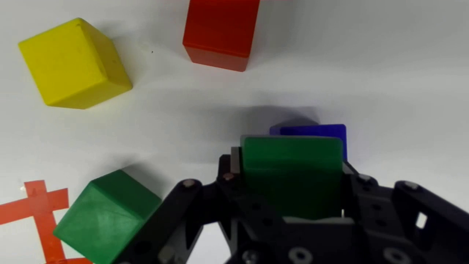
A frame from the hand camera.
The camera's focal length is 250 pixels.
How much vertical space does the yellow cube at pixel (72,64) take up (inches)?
2.0 in
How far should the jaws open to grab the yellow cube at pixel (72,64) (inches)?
2.6 in
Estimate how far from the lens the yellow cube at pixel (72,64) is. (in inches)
7.1 in
